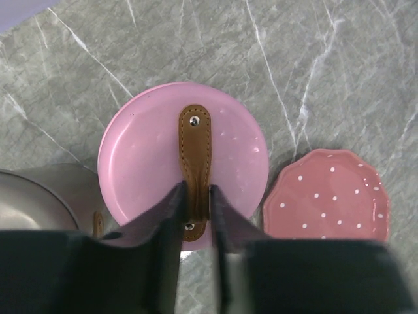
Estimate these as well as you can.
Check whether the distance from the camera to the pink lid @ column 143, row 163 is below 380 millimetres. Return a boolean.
True
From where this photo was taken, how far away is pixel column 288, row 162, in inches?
13.8 inches.
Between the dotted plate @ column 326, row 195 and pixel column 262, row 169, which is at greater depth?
The dotted plate @ column 326, row 195.
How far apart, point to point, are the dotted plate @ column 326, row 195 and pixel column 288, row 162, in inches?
2.8 inches.
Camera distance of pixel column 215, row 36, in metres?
0.326 metres.
